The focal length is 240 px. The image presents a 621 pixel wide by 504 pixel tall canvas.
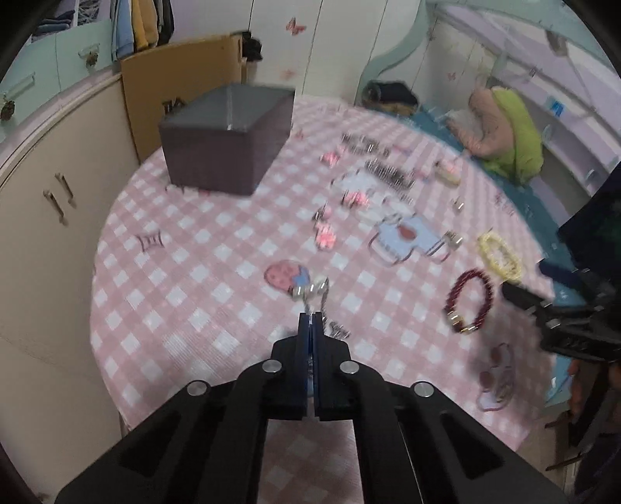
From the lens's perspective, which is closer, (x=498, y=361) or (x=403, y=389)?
(x=403, y=389)

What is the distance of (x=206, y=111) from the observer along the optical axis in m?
0.171

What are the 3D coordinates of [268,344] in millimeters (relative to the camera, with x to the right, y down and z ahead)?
(-26, 51, 137)

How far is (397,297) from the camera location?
0.168 meters

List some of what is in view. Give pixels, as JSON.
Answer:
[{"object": "silver chain", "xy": [313, 294]}]

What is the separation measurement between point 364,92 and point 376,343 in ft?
5.462

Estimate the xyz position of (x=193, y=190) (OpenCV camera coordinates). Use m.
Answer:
(-0.113, -0.067, 0.203)

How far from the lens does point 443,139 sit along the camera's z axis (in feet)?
3.841

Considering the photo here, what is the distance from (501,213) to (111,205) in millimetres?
1072

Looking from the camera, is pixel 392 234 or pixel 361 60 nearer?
pixel 392 234

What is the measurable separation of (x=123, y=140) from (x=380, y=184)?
973 millimetres

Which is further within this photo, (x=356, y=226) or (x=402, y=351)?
(x=356, y=226)

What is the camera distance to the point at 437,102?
1.433 m

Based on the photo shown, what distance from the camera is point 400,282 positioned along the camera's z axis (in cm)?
17.7

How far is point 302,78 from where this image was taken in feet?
4.060

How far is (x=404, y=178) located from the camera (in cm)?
26.7

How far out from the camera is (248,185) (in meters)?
0.197

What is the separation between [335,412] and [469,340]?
147mm
